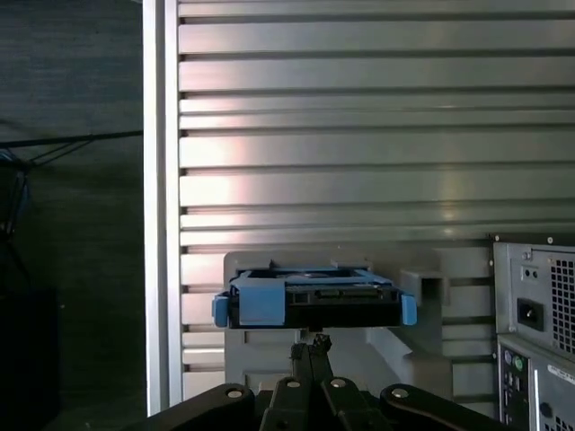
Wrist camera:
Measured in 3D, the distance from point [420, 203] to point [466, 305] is 11.5 cm.
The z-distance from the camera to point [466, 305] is 36.2 cm.
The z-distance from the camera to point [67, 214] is 119.5 cm.
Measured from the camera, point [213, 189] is 36.4 cm away.
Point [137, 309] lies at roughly 118.3 cm from the camera.
